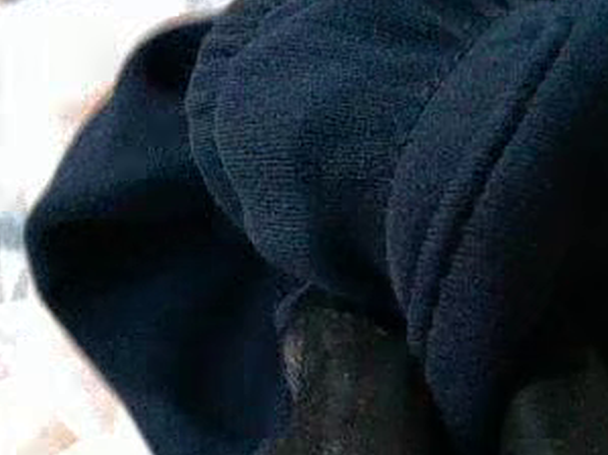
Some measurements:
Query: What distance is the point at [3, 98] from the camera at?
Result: 43.7 centimeters
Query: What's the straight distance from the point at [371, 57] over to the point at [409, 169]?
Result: 2.0 centimeters
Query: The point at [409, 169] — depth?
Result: 7.2 centimeters
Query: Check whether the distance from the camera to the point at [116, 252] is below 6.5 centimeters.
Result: no
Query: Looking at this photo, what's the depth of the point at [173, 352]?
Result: 12.6 centimeters
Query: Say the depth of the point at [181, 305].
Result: 12.5 centimeters
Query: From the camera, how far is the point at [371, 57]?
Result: 8.8 centimeters
